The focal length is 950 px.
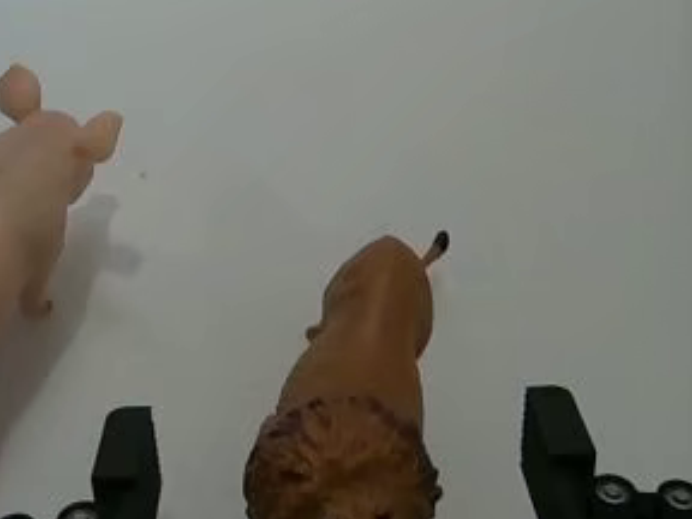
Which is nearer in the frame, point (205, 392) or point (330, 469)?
point (330, 469)

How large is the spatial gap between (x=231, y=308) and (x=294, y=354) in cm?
2.0

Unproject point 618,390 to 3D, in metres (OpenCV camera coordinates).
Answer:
(0.074, 0.035, 0.262)

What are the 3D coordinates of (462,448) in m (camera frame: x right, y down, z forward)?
(0.029, 0.046, 0.239)

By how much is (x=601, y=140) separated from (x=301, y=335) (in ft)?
0.45

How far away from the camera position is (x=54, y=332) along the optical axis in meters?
0.23

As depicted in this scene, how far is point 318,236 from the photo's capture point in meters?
0.27

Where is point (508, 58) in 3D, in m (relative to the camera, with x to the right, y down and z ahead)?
(0.058, -0.072, 0.336)

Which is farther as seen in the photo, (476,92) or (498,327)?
(476,92)

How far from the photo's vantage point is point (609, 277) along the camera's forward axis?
28.6 cm

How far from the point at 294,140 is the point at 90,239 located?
7.2 centimetres

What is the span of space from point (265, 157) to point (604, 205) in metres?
0.11

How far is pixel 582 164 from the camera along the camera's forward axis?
0.31 metres

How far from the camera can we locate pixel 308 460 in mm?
157

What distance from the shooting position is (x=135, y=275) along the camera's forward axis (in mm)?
242

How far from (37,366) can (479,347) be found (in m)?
0.11

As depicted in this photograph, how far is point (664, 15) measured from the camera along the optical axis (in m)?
0.38

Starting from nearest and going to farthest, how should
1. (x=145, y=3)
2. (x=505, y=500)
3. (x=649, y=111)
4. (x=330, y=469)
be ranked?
(x=330, y=469) → (x=505, y=500) → (x=145, y=3) → (x=649, y=111)

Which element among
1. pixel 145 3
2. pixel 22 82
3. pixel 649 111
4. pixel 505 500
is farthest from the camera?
pixel 649 111

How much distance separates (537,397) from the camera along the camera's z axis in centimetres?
17.2

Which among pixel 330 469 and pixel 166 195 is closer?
pixel 330 469

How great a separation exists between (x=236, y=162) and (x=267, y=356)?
0.210 feet

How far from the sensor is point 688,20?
0.38m
